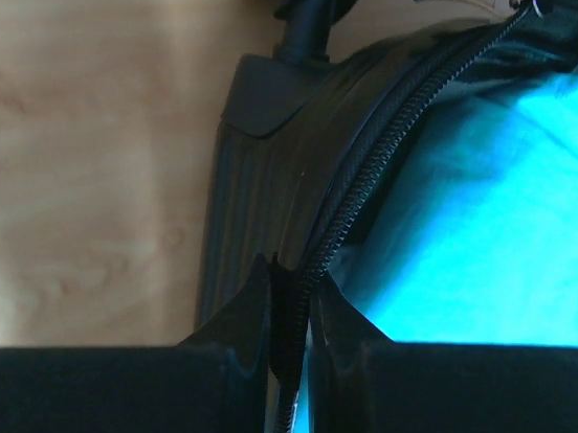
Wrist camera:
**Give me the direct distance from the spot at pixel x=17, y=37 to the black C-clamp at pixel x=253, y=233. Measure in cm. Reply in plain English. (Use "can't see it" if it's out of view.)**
can't see it

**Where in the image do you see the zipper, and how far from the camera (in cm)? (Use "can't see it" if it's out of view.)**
x=396, y=132, 10.8 cm

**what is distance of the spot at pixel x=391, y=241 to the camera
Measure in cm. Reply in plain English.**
Along the camera's viewing axis, the spot at pixel x=391, y=241 is 19.5 cm out.

